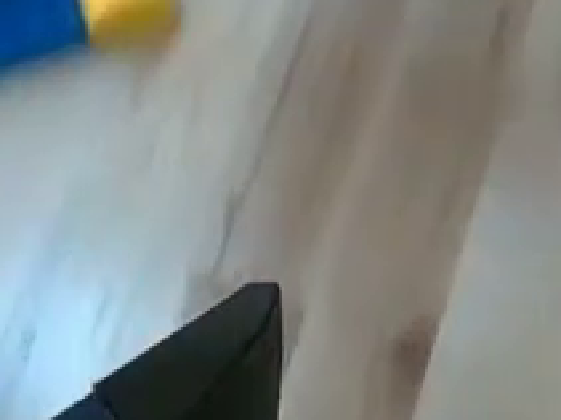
Given the surface at (243, 14) and the surface at (232, 410), return the one farther from the camera.
the surface at (243, 14)
how far away is the surface at (413, 57) from the camera in this shot
approx. 0.31 m
How far is the surface at (75, 49) from the surface at (543, 293)?
approx. 0.18 m
Next, the distance between the surface at (490, 57) and the surface at (243, 14).
approx. 0.09 m
